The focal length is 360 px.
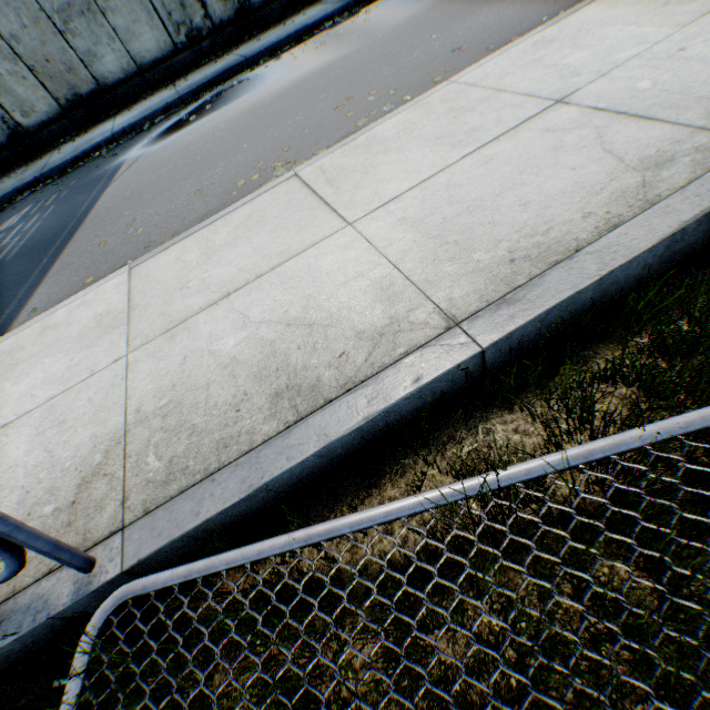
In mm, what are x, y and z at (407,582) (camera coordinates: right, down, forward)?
(200, 864, 1346)

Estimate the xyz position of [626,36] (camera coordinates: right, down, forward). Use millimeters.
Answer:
(2298, -2702, 3008)

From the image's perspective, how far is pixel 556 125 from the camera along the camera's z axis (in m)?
2.54

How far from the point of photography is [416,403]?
1.69m

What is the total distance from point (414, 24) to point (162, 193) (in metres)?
5.31

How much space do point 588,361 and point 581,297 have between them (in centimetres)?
31

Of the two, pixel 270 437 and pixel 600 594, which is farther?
pixel 270 437

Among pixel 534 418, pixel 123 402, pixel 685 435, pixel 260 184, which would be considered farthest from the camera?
pixel 260 184

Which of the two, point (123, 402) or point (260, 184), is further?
point (260, 184)

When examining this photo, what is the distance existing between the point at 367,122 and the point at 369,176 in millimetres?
1814

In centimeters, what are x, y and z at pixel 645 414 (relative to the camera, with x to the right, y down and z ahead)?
(118, 24, 144)

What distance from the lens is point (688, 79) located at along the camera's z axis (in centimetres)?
236

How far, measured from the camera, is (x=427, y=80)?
4453 millimetres

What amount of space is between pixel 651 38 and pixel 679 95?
108 centimetres

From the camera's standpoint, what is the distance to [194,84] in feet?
29.5

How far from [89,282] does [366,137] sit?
3506 millimetres

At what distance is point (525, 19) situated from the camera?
15.2ft

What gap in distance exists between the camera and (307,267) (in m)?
2.49

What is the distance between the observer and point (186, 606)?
145cm

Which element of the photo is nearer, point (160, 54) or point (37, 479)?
point (37, 479)

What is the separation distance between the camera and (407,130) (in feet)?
10.8

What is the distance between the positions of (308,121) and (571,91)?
3468mm

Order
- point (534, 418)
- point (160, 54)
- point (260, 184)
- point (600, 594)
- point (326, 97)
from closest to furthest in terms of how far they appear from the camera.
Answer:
point (600, 594) < point (534, 418) < point (260, 184) < point (326, 97) < point (160, 54)
